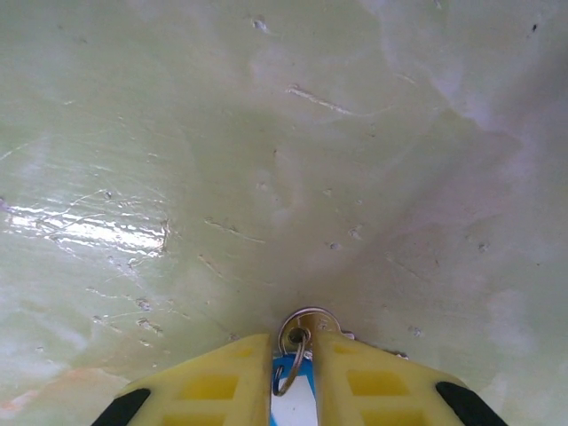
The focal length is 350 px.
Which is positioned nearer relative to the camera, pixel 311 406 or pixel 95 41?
pixel 95 41

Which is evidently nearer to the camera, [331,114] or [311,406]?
[331,114]

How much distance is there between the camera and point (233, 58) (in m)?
0.08

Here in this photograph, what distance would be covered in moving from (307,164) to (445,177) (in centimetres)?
3.6

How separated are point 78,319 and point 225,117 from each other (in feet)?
0.22

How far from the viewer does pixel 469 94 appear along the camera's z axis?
0.08 m

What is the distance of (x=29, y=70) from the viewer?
0.07 meters

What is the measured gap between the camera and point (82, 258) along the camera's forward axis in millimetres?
87

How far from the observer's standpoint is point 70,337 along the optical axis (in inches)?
3.71

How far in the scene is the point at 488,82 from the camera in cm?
8.2

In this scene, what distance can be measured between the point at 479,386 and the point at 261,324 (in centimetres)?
7.7

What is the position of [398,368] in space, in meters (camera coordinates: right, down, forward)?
(0.023, 0.032, 0.070)

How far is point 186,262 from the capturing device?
3.55 inches

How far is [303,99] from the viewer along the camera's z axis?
0.08m

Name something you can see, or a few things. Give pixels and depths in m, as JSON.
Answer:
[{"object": "blue key", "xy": [293, 400], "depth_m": 0.104}]

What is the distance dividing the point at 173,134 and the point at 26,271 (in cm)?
5.2

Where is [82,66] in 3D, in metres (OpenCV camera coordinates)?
(-0.044, -0.032, 0.074)
